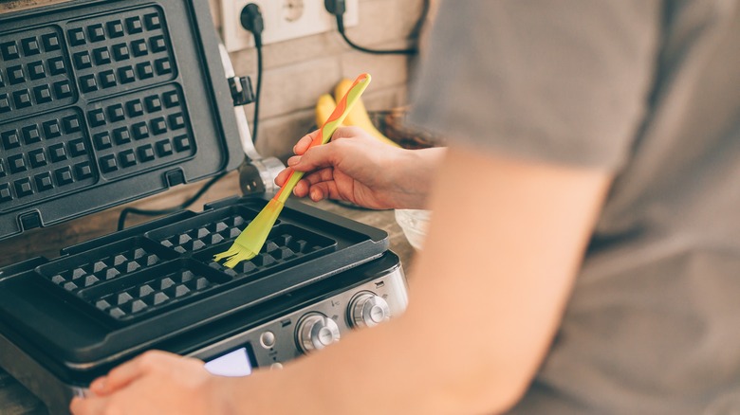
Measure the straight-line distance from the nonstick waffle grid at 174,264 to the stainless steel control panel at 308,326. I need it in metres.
0.139 metres
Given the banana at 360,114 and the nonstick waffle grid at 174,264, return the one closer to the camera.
the nonstick waffle grid
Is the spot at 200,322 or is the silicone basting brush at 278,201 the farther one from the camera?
the silicone basting brush at 278,201
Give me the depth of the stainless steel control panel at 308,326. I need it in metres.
0.947 metres
